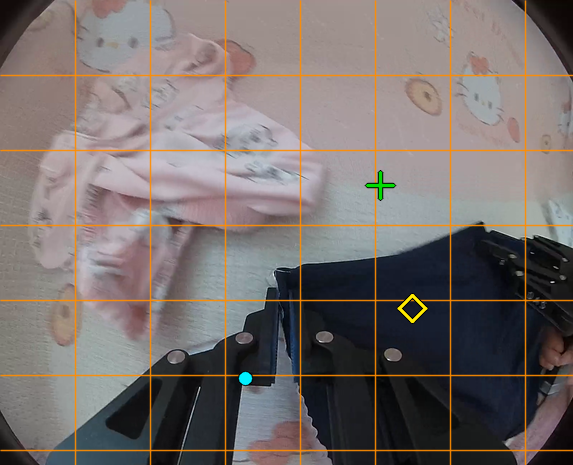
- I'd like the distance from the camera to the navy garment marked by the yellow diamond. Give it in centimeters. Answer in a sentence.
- The distance between the lens and the navy garment marked by the yellow diamond is 12.4 cm.
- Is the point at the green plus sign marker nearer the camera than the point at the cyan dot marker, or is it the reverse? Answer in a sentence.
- In the depth comparison of the point at the green plus sign marker and the point at the cyan dot marker, the closer one is the point at the cyan dot marker.
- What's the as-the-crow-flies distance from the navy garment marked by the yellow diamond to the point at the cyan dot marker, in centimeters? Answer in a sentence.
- Measured in 3D, the distance from the navy garment marked by the yellow diamond to the point at the cyan dot marker is 11.6 cm.
